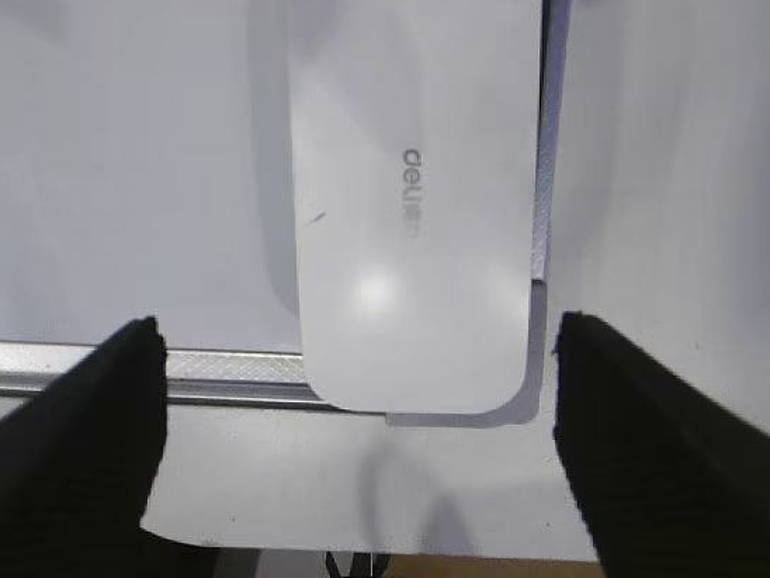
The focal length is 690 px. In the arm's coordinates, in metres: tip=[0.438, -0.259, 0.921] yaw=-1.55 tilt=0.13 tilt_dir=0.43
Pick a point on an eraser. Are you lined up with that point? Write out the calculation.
Eraser: at (416, 155)
Going straight down, the gripper lands at: (365, 237)
Offset right in the picture ≈ 0.013 m
Offset up in the picture ≈ 0.021 m
Picture right, in the arm's axes = (cos(yaw), sin(yaw)) = (cos(-1.55), sin(-1.55)) = (0.021, -1.000)
Picture up, in the arm's axes = (-sin(yaw), cos(yaw)) = (1.000, 0.021)
Move = offset right × picture right + offset up × picture up = 0.013 × (0.021, -1.000) + 0.021 × (1.000, 0.021) = (0.021, -0.013) m
Target = tip + move = (0.438, -0.259) + (0.021, -0.013) = (0.459, -0.272) m
Distance to move = √(0.021² + (-0.013)²) = 0.025 m
Lined up (within 0.02 m)? 0.025 ≥ 0.02, so no
